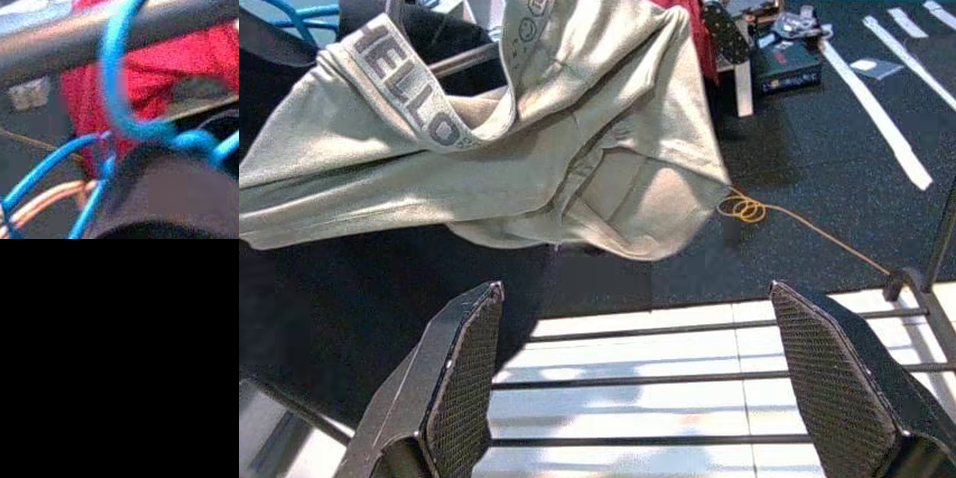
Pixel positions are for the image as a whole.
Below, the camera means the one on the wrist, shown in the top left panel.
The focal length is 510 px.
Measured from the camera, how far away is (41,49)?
0.538 ft

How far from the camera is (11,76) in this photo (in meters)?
0.167

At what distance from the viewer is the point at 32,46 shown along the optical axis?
0.164m

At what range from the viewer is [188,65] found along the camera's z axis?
104.7 centimetres
